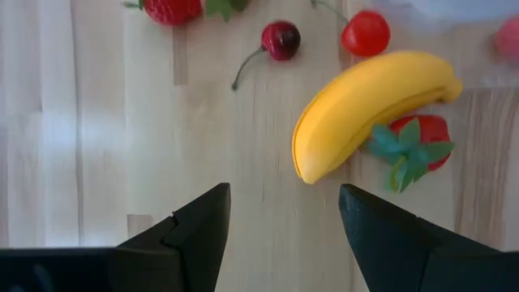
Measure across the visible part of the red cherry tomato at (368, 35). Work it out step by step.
True span ~ 2.3 cm
Opposite edges: (349, 23), (385, 46)
Apparent span = sqrt((385 - 349)**2 + (46 - 23)**2) = 43 px
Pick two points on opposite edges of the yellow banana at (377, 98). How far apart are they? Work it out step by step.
True span ~ 8.5 cm
Opposite edges: (292, 149), (443, 60)
Apparent span = sqrt((443 - 292)**2 + (149 - 60)**2) = 175 px
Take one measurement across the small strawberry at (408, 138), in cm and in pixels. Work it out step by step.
True span ~ 2.9 cm
Opposite edges: (398, 119), (427, 171)
Apparent span = sqrt((427 - 398)**2 + (171 - 119)**2) = 60 px
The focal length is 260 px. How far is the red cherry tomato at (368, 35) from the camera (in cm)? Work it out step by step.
Distance = focal length * true span / apparent span = 260 * 2.3 / 43 = 13.9 cm
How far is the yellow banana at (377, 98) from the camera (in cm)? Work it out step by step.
Distance = focal length * true span / apparent span = 260 * 8.5 / 175 = 12.6 cm
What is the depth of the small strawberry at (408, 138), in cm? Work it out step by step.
Distance = focal length * true span / apparent span = 260 * 2.9 / 60 = 12.6 cm
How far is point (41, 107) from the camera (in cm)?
22.6
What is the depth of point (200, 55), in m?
0.184
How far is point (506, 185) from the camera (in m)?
0.137
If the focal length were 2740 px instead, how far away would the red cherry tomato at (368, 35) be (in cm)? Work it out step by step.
Distance = focal length * true span / apparent span = 2740 * 2.3 / 43 = 146.6 cm
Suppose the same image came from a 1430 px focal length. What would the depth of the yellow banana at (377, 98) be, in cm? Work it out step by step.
Distance = focal length * true span / apparent span = 1430 * 8.5 / 175 = 69.5 cm
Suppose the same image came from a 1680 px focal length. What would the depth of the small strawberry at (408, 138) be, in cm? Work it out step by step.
Distance = focal length * true span / apparent span = 1680 * 2.9 / 60 = 81.2 cm
